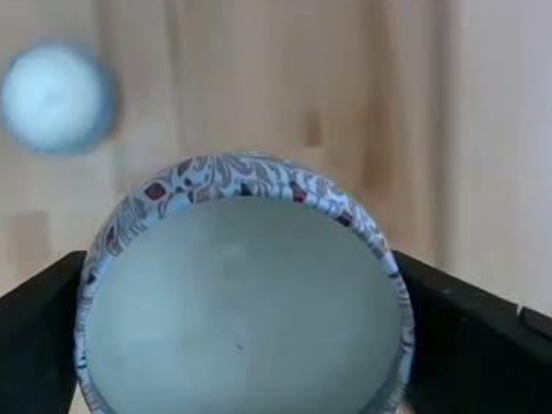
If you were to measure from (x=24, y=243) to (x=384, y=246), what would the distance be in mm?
263

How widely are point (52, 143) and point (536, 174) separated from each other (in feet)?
0.99

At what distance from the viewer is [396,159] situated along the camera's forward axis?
32.1cm

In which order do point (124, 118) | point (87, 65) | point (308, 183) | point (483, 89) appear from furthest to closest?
point (483, 89), point (124, 118), point (87, 65), point (308, 183)

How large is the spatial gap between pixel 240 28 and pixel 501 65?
166 millimetres

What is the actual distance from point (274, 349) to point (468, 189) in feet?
0.89

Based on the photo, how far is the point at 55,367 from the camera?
7.8 cm

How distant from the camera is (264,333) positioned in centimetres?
9.1

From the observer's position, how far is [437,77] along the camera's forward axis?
32.0 cm

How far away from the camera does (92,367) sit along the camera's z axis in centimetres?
8.2

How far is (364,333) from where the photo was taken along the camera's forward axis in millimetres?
92

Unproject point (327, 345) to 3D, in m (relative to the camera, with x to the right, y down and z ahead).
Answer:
(0.009, 0.026, 0.092)

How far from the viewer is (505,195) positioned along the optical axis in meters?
0.34

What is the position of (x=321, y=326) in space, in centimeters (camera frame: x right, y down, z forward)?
(0.8, 2.2, 9.1)

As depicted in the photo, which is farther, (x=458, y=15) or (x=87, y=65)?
(x=458, y=15)

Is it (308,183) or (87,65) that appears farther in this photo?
(87,65)

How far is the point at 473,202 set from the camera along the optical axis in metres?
0.33

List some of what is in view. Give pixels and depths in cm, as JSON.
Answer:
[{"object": "patterned tealight cup", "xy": [243, 321], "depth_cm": 8.9}]
